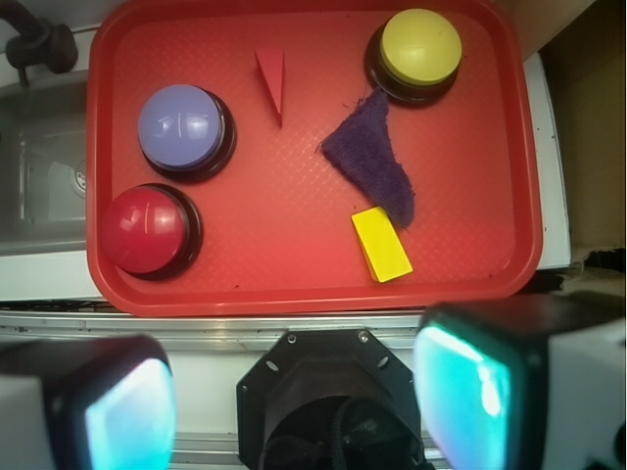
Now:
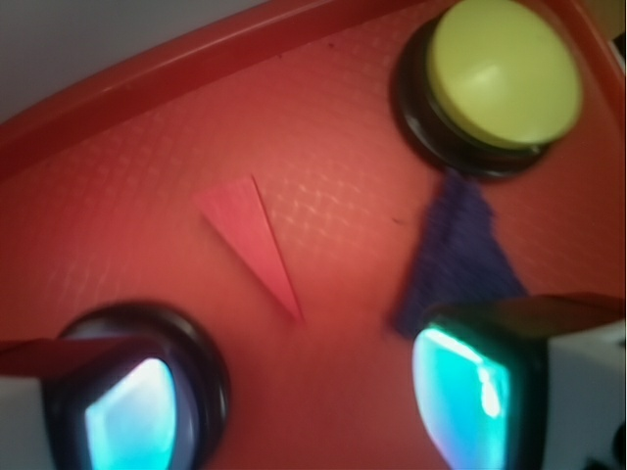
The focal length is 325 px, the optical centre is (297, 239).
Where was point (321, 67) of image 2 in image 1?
[338, 24]
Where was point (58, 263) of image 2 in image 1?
[178, 64]
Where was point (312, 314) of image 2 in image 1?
[286, 130]
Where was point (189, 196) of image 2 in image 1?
[252, 57]
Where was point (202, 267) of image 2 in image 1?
[244, 90]
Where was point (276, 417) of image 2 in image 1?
[249, 170]
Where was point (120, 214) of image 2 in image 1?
[216, 53]
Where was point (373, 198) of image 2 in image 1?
[337, 90]
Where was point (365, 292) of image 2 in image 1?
[316, 130]
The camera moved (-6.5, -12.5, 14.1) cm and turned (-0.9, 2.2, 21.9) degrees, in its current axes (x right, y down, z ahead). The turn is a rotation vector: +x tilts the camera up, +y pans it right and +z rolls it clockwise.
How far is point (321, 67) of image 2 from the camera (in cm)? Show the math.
Same point in image 1: (338, 24)
Lens distortion: too large to triangulate
Depth by eye ~ 15.7 cm
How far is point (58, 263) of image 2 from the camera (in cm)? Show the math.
Same point in image 1: (178, 64)
Lens distortion: too large to triangulate
Depth by eye ~ 14.6 cm
